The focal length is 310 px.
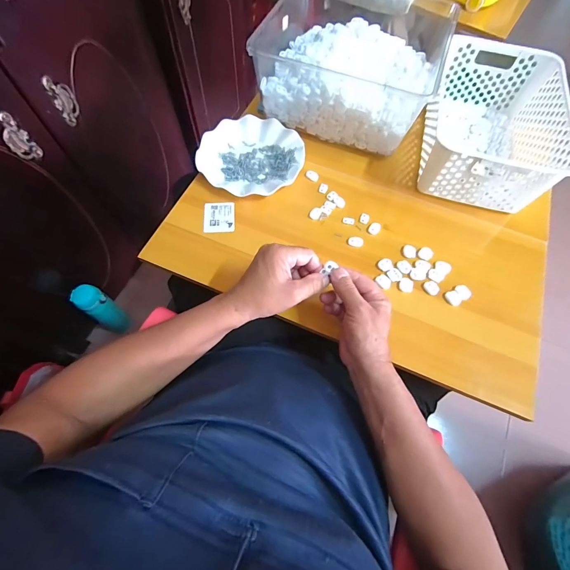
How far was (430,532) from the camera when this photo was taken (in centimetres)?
30.8

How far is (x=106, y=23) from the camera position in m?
0.60

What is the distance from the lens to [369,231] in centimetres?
51.7

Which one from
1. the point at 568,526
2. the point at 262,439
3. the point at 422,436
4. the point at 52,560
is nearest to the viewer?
the point at 52,560

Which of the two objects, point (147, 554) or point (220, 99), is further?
point (220, 99)

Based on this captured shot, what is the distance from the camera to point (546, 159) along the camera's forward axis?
520mm

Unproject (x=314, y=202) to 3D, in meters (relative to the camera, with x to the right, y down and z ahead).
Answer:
(0.050, -0.143, 0.542)

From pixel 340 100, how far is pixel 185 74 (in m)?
0.50

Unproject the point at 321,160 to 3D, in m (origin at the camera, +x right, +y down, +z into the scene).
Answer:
(0.069, -0.236, 0.595)

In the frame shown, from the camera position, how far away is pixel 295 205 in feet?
1.77

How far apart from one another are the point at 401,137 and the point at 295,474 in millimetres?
525

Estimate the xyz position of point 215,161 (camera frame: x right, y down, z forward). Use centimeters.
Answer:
(-12.5, -22.0, 56.0)

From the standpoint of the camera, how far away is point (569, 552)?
56.4 cm

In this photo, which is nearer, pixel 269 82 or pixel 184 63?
pixel 269 82

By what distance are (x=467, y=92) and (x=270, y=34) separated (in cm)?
41.4

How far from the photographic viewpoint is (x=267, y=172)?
559 mm

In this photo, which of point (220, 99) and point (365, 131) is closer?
point (365, 131)

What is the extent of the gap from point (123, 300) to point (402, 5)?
45.80 inches

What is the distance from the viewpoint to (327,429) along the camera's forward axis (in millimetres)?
325

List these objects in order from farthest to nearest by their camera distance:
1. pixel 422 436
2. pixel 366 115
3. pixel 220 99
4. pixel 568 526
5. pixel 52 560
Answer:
pixel 220 99, pixel 568 526, pixel 366 115, pixel 422 436, pixel 52 560

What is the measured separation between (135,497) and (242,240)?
0.37 metres

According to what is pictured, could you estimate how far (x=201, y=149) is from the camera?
1.834 feet

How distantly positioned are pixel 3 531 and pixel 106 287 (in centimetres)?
79.0
